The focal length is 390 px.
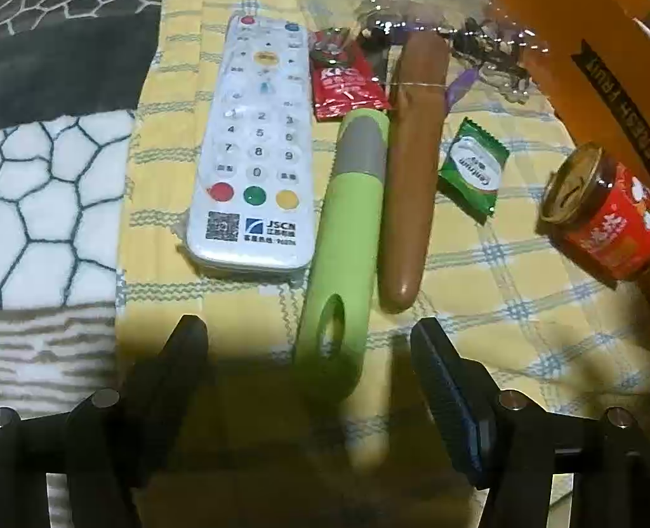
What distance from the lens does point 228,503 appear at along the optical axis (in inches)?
4.13

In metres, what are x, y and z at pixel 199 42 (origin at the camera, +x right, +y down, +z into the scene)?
(-0.068, -0.119, 0.179)

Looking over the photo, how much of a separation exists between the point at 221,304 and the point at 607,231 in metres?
0.168

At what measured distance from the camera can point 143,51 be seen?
17.3 cm

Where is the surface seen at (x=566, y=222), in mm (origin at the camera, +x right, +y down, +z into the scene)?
(113, -16, 158)

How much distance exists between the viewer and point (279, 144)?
0.140 metres

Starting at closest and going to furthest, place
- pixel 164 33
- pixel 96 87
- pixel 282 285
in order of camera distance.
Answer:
pixel 282 285, pixel 96 87, pixel 164 33

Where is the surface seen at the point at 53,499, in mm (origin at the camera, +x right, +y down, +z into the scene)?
(-89, 84, 91)

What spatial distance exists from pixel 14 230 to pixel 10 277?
0.021 m

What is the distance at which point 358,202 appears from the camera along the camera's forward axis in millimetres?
142

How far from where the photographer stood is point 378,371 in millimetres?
132

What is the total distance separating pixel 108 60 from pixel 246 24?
79 millimetres

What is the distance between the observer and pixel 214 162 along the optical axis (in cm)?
13.0

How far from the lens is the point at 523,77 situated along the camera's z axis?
20.5cm

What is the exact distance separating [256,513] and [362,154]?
13.7 centimetres

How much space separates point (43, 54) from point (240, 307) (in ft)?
0.635

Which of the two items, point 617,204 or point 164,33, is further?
point 164,33

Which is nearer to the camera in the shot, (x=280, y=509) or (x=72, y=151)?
(x=280, y=509)

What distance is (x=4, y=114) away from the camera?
5.56 inches

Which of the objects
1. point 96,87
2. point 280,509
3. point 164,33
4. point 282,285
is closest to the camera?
point 280,509

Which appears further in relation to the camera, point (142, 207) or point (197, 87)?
point (197, 87)

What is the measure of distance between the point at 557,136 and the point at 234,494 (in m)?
0.256

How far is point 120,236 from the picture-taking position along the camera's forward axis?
0.132 m
